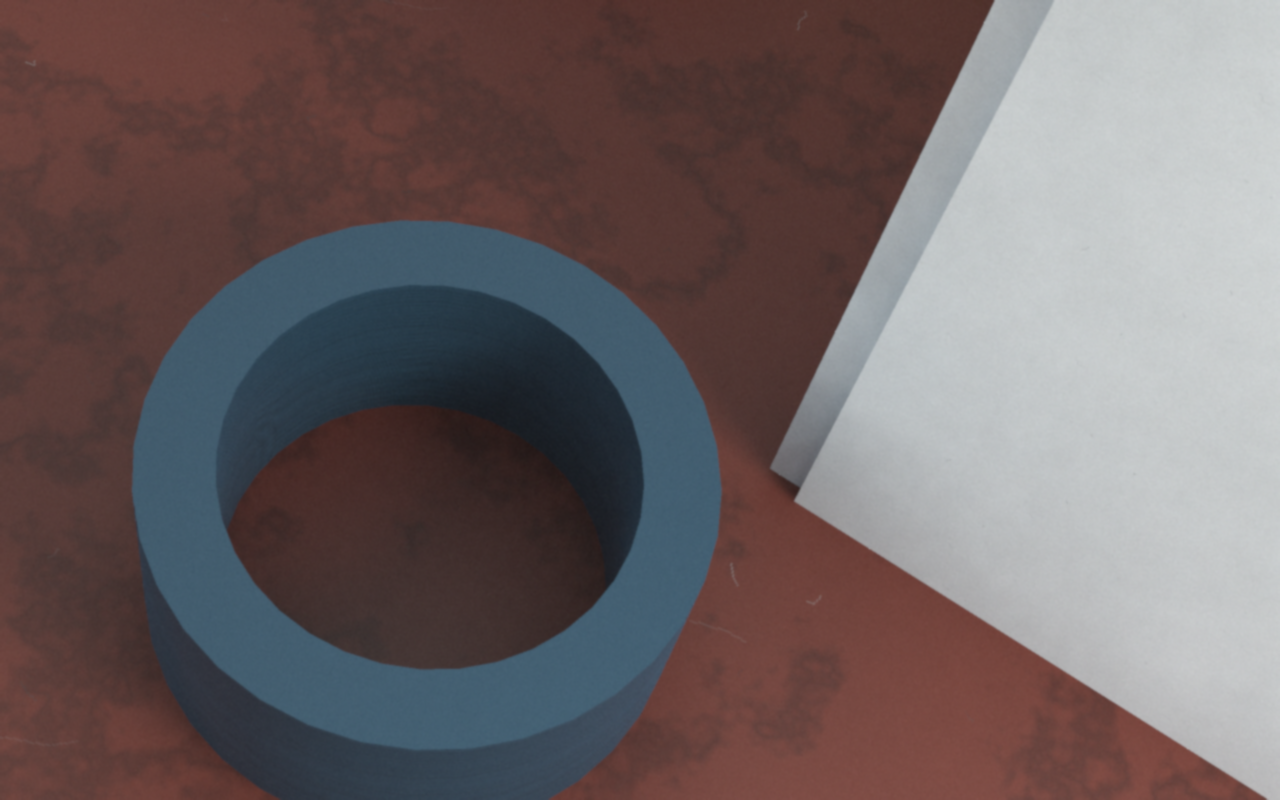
### What depth would a depth sensor at the camera report for the spot at (x=373, y=689) in cm?
Approx. 35.6 cm

### What's the spatial distance between the spot at (x=950, y=57) and the spot at (x=373, y=689) in cm?
Approx. 22.9 cm

### So how far away from us is the spot at (x=299, y=321) in this picture in cm?
Approx. 38.6 cm

### How far from the spot at (x=1078, y=552) is the spot at (x=317, y=663) in cm?
Approx. 14.3 cm

